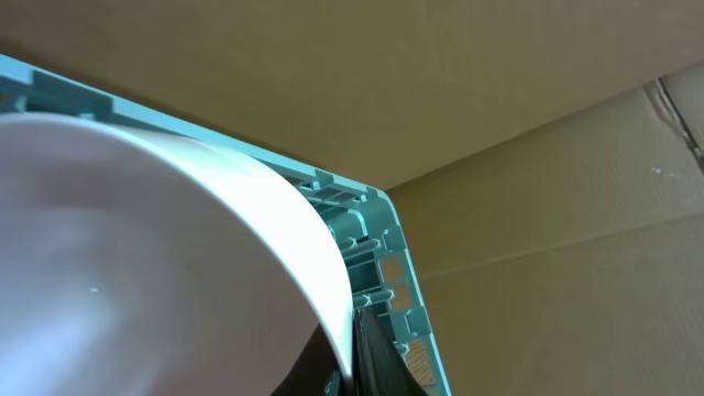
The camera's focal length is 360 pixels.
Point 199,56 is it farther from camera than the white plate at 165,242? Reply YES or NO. YES
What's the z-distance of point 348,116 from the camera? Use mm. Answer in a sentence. Point 348,116 is at a depth of 372 millimeters.
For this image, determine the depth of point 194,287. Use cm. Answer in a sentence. The distance from the camera to point 194,287 is 14 centimeters.
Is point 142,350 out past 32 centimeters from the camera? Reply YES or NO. NO
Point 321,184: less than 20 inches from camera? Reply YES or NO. YES
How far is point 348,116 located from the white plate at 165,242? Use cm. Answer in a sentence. The 3D distance between point 348,116 and the white plate at 165,242 comes to 27 centimeters.
